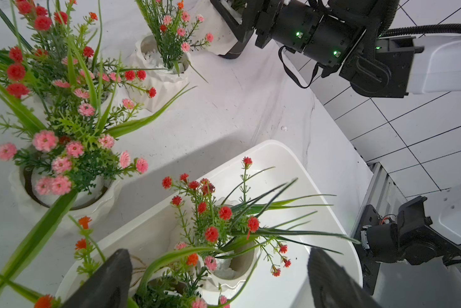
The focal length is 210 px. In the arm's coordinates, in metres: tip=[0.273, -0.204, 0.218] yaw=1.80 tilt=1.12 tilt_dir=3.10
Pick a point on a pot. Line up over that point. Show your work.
Pot: pixel (168, 81)
Where the gripper would land: (174, 265)
Gap right in the image ≈ -0.008 m
Gap up in the image ≈ 0.216 m
Image right, in the arm's axes = (cos(yaw), sin(yaw)) = (cos(1.80), sin(1.80)) = (-0.227, 0.974)
Image up, in the arm's axes = (-sin(yaw), cos(yaw)) = (-0.974, -0.227)
Move = gap right × image right + gap up × image up = -0.008 × (-0.227, 0.974) + 0.216 × (-0.974, -0.227) = (-0.209, -0.057) m
Goal = tip + move = (0.273, -0.204) + (-0.209, -0.057) = (0.064, -0.261) m
Length of the move = √((-0.209)² + (-0.057)²) = 0.217 m
Already lined up (within 0.02 m)? 0.217 ≥ 0.02, so no
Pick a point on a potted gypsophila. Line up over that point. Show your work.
Potted gypsophila: pixel (164, 48)
Where the gripper would land: (174, 265)
Gap right in the image ≈ -0.026 m
Gap up in the image ≈ 0.235 m
Image right, in the arm's axes = (cos(yaw), sin(yaw)) = (cos(1.80), sin(1.80)) = (-0.227, 0.974)
Image up, in the arm's axes = (-sin(yaw), cos(yaw)) = (-0.974, -0.227)
Move = gap right × image right + gap up × image up = -0.026 × (-0.227, 0.974) + 0.235 × (-0.974, -0.227) = (-0.223, -0.079) m
Goal = tip + move = (0.273, -0.204) + (-0.223, -0.079) = (0.050, -0.283) m
Length of the move = √((-0.223)² + (-0.079)²) = 0.237 m
Already lined up (within 0.02 m)? 0.237 ≥ 0.02, so no
